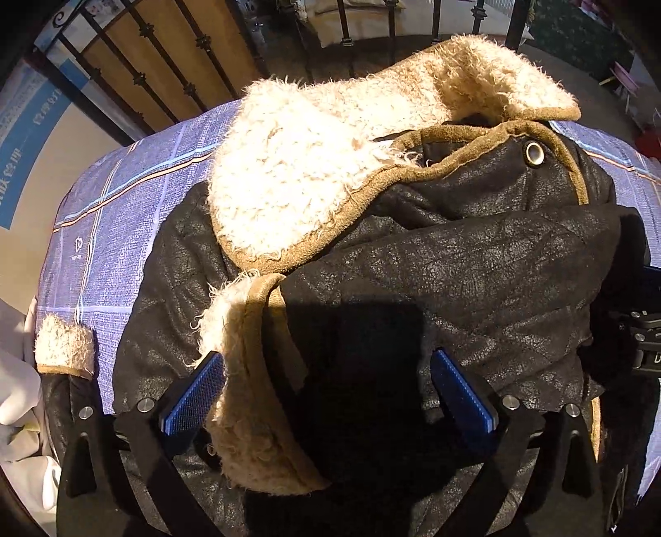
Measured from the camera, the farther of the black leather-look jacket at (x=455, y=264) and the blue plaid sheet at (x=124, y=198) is the blue plaid sheet.
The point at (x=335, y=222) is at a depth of 12 centimeters.
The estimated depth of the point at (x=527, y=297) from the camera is 10 centimeters.
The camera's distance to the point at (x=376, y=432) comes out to 10 centimeters.
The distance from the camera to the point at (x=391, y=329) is 11 centimeters.
